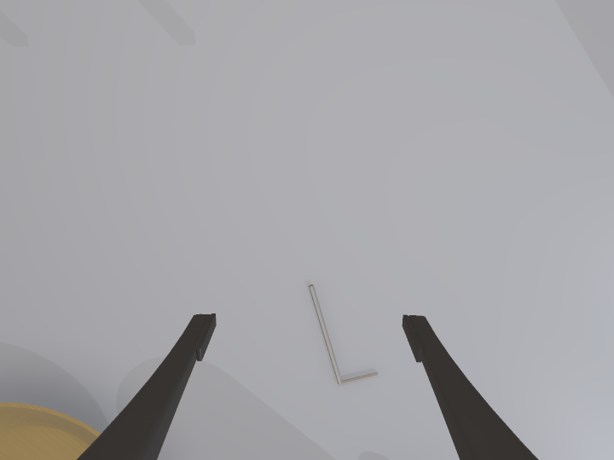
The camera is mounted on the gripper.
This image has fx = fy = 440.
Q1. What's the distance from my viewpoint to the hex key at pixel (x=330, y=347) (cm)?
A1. about 25.7 cm

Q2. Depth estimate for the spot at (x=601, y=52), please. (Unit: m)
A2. about 0.214 m

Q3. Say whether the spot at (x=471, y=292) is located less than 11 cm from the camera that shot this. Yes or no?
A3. no

